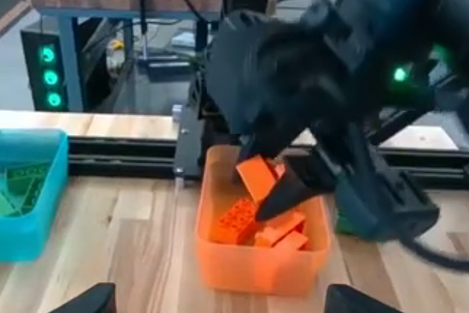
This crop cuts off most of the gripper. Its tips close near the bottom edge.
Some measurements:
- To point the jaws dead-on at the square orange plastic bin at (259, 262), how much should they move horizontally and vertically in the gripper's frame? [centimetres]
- Aligning the claw with the square orange plastic bin at (259, 262) in gripper coordinates takes 5.7 centimetres right and 12.8 centimetres down.
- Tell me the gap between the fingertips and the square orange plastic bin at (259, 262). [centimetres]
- The fingertips are 33.8 centimetres from the square orange plastic bin at (259, 262).
